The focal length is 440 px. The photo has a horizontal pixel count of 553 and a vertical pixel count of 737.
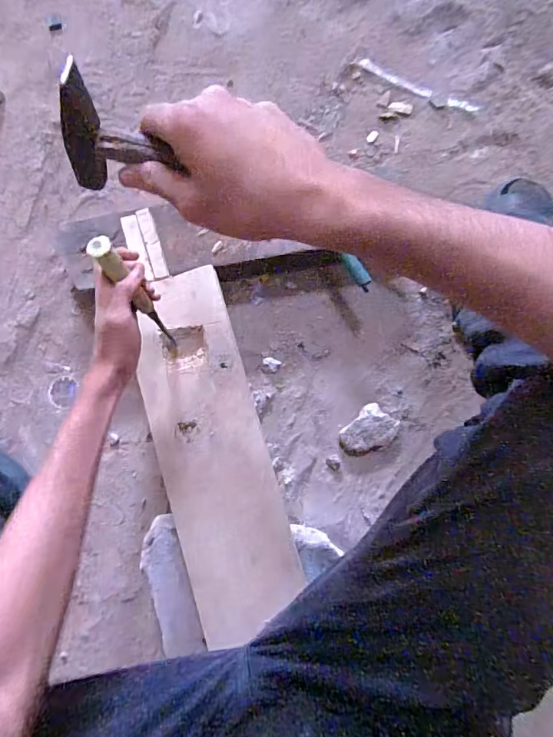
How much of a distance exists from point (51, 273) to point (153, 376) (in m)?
0.309

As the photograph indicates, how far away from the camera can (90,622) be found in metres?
0.688

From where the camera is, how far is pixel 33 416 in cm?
71.4

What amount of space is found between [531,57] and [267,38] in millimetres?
466

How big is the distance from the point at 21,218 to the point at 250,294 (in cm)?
42.1

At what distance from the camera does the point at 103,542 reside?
27.64 inches

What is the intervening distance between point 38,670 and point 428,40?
1.005 meters

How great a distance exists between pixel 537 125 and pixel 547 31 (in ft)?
0.589

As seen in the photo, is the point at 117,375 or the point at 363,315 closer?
the point at 117,375

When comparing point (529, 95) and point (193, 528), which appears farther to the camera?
point (529, 95)

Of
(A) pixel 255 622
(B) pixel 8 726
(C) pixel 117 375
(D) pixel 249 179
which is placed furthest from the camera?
(A) pixel 255 622

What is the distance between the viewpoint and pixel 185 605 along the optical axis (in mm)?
617

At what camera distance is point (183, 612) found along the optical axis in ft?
2.016

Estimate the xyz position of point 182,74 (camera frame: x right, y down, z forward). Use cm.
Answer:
(-16.9, -52.6, 75.5)

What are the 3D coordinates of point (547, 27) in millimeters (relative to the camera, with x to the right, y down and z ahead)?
(478, -604, 763)

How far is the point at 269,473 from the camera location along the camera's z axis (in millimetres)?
593

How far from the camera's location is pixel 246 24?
76.2cm

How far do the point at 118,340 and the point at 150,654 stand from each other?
0.514m

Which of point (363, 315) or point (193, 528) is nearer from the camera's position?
point (193, 528)

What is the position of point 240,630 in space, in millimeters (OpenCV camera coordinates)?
(-46, 321, 567)

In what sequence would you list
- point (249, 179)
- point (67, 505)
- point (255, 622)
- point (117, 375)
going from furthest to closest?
point (255, 622)
point (117, 375)
point (67, 505)
point (249, 179)

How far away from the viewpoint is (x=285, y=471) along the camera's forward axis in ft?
2.302

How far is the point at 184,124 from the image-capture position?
0.228 m
